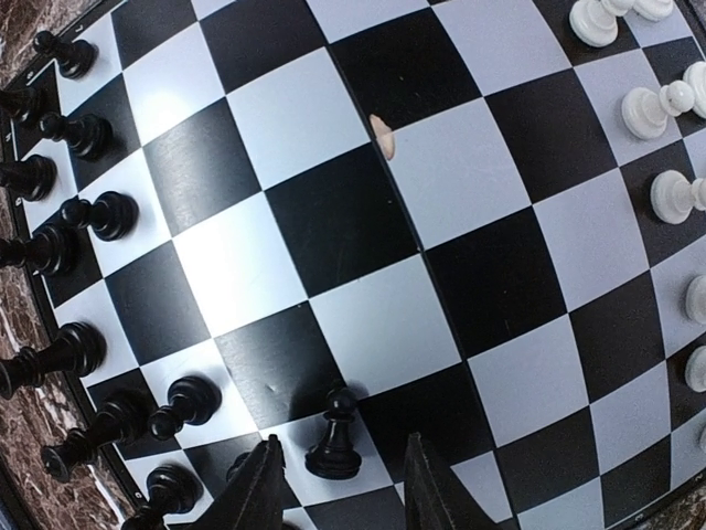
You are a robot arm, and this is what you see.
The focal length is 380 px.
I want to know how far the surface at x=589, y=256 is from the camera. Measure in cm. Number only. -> 9.0
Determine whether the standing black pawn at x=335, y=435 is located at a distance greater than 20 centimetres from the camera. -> No.
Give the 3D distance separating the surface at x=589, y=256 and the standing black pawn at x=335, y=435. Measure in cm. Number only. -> 8.5
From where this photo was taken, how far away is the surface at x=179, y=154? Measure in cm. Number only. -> 10.1
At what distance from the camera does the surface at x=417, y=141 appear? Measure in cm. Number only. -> 9.3
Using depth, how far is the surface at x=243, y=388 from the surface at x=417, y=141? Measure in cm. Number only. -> 8.4
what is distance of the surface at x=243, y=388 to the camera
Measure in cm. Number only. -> 10.5
